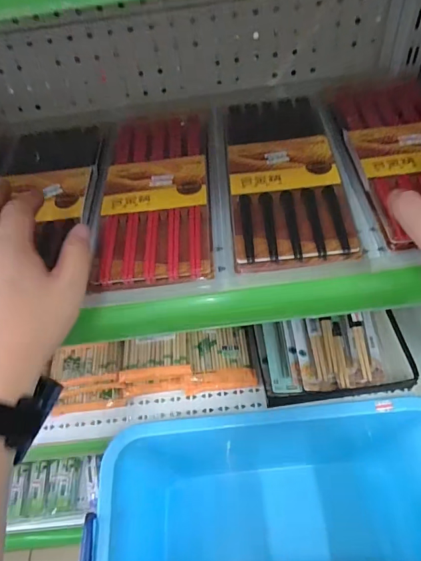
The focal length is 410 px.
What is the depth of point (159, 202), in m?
0.403
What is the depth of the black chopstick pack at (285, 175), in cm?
40.0
